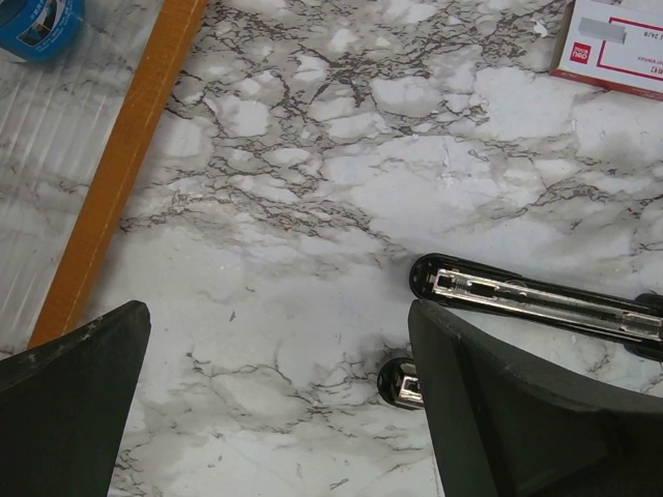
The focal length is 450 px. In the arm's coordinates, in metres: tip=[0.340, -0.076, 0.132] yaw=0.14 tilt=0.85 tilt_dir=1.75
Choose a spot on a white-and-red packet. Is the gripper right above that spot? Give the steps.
White-and-red packet: pixel (626, 51)
Where the gripper would land: (297, 281)
Error right in the image ≈ 0.180 m
Error up in the image ≈ 0.125 m
Image right, in the arm's axes = (cos(yaw), sin(yaw)) = (cos(0.14), sin(0.14)) = (0.990, 0.140)
Image up, in the arm's axes = (-sin(yaw), cos(yaw)) = (-0.140, 0.990)
Move = error right * image right + error up * image up = 0.180 * (0.990, 0.140) + 0.125 * (-0.140, 0.990) = (0.161, 0.149) m
Goal = tip + move = (0.340, -0.076) + (0.161, 0.149) = (0.501, 0.073) m
Length of the move = sqrt(0.161^2 + 0.149^2) = 0.219 m
Lined up (within 0.02 m)? 0.219 >= 0.02, so no
